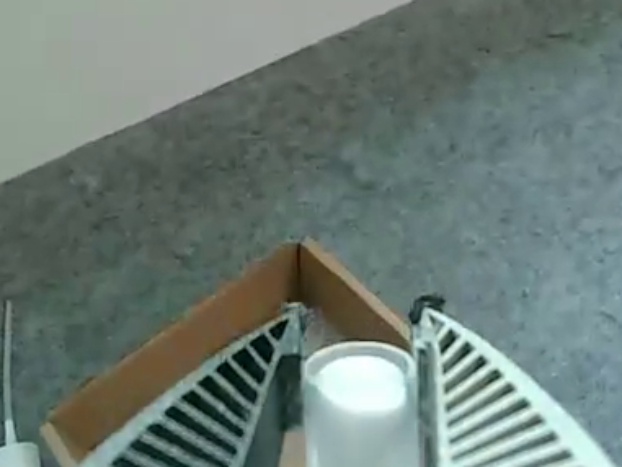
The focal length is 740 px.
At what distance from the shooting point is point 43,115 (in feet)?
1.508

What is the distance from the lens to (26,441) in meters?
0.369

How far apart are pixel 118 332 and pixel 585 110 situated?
32.2 centimetres

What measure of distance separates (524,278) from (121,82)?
0.908ft

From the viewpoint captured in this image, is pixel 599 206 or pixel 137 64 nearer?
pixel 599 206

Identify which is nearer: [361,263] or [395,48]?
[361,263]

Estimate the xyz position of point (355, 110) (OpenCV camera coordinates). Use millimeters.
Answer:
(30, -83, 493)

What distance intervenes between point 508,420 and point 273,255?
0.278 m

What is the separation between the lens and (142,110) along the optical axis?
0.497m

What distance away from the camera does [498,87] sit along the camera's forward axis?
1.628ft

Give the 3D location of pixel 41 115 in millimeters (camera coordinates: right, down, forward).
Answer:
(-166, -73, 459)

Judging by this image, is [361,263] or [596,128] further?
[596,128]

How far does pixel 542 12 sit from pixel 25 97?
0.365 m

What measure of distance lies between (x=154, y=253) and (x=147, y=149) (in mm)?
86

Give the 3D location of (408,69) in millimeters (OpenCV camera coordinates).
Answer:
(69, -115, 514)

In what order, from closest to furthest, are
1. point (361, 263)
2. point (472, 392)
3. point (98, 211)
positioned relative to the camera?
point (472, 392) < point (361, 263) < point (98, 211)

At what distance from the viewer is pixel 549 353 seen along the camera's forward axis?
14.75 inches

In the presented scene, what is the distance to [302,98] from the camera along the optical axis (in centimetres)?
50.3

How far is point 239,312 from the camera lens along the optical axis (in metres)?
0.382

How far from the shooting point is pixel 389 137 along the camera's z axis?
0.475m

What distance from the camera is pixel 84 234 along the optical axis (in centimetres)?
44.6

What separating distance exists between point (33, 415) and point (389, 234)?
0.696ft

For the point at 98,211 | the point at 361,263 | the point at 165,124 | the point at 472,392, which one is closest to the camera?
the point at 472,392
